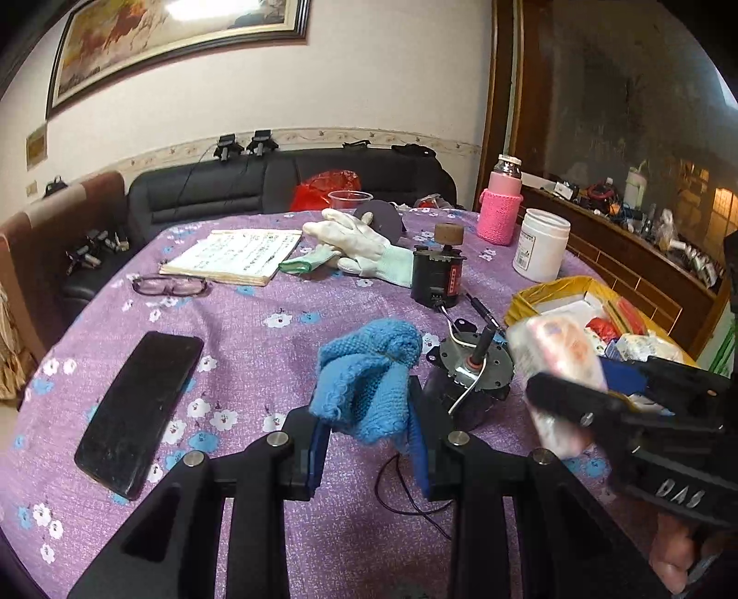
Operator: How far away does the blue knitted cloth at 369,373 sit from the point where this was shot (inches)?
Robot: 3.8 inches
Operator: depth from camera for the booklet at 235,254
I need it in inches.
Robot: 16.1 inches
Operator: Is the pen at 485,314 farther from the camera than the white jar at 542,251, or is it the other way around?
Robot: The white jar
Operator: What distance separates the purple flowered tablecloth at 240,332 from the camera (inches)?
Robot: 10.2 inches
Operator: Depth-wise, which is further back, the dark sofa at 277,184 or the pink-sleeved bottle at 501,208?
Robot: The dark sofa
